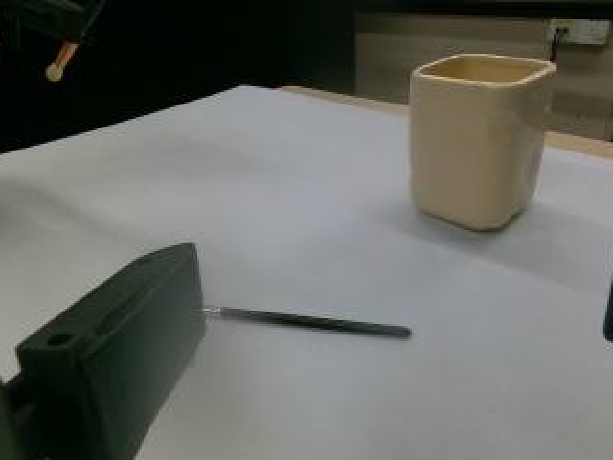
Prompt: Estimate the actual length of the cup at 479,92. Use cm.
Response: ~13.5 centimeters

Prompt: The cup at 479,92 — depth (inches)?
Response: ~10.0 inches

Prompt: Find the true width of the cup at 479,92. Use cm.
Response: ~9.5 centimeters

